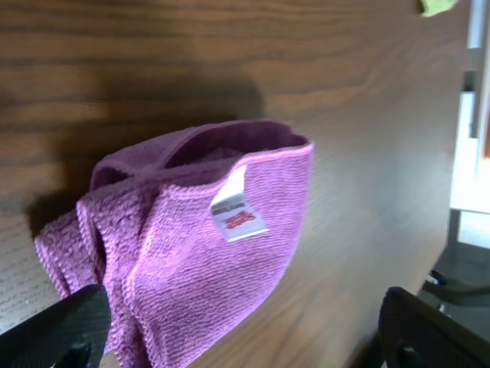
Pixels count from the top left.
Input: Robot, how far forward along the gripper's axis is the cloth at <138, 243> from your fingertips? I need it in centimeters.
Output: around 3.7 centimeters
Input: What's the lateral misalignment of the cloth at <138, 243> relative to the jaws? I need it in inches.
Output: 1.6 inches left
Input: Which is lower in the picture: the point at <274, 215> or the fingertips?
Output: the fingertips
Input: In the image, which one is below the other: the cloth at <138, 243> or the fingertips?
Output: the fingertips
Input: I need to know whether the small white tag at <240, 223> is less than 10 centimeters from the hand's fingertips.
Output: yes
